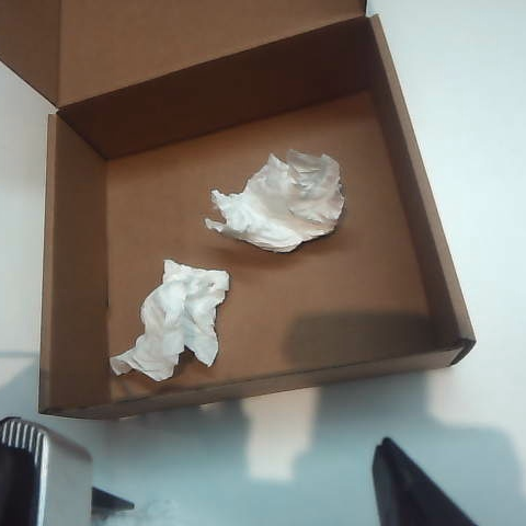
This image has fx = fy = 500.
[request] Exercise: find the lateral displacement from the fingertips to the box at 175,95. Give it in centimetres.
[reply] Left 3.6 cm.
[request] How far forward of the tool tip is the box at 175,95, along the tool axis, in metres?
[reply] 0.252 m.
